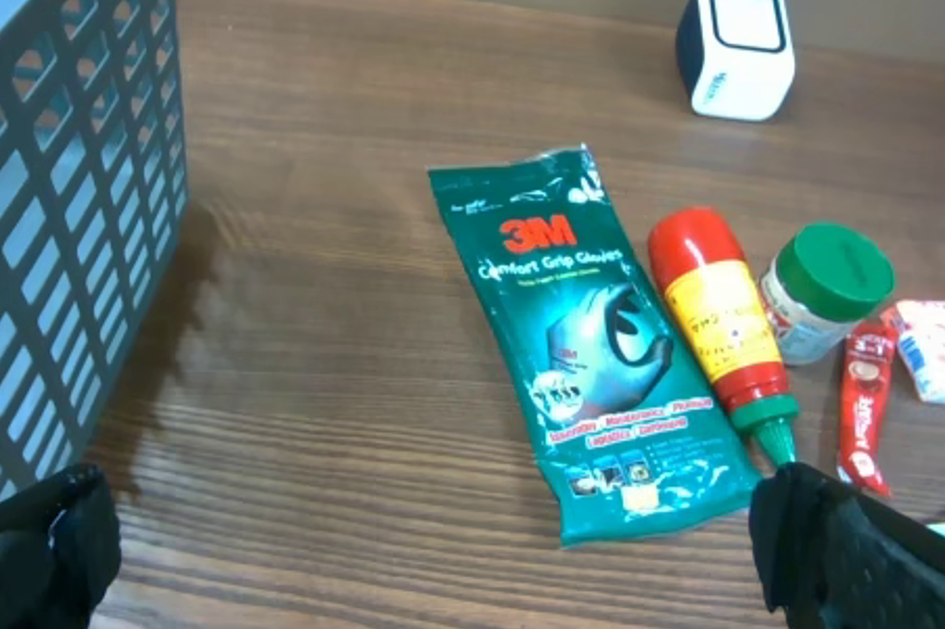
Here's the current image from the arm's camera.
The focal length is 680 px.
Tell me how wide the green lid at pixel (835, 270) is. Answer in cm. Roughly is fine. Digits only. 6
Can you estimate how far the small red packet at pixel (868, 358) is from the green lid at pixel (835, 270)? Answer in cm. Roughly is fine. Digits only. 10
